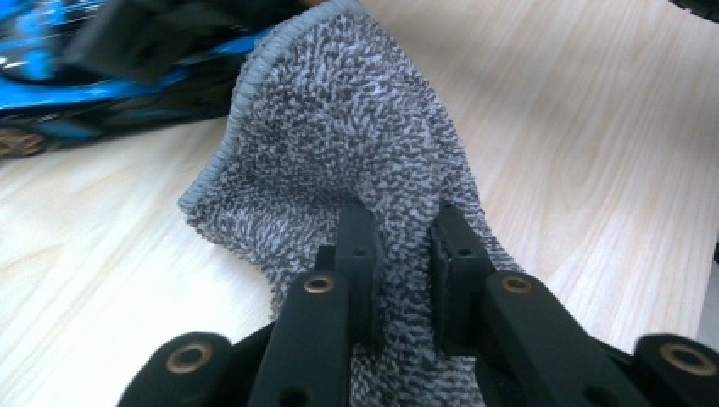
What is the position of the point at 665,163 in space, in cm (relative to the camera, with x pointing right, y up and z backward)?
(16.1, 2.1, -19.2)

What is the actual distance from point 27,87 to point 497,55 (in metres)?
0.209

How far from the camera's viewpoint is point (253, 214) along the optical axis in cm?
9.9

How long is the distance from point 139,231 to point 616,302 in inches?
7.95

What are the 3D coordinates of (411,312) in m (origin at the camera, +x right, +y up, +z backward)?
(0.011, -0.023, -0.078)

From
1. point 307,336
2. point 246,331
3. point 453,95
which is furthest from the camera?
point 453,95

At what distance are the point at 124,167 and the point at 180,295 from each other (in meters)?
0.058

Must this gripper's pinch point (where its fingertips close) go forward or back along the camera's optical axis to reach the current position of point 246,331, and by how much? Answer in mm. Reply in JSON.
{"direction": "forward", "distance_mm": 22}

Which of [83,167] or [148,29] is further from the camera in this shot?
[83,167]

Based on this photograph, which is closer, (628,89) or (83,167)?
(83,167)

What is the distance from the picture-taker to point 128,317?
0.131 m

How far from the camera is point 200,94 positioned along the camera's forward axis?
146 mm

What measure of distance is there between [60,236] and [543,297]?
0.161m

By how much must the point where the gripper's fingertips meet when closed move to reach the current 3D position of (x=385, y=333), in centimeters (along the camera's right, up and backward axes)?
(-0.4, -2.0, 3.5)

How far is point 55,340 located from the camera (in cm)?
12.5

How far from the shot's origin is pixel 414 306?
78 millimetres

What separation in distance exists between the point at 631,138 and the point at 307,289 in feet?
0.680

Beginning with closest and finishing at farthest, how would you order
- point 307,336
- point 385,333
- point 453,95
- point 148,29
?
point 307,336, point 385,333, point 148,29, point 453,95

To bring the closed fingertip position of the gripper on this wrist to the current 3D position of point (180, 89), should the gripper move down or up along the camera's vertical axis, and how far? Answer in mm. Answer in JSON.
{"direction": "up", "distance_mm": 52}

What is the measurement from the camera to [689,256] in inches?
6.90

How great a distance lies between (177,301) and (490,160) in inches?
5.82

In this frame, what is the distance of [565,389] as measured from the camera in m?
0.046

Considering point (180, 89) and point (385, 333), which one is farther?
point (180, 89)

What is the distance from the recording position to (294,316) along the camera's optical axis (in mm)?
60

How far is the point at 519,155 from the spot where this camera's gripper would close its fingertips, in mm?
101

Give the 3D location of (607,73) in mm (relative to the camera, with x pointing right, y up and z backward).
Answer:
(141, 74, -208)

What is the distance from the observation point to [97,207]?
141mm
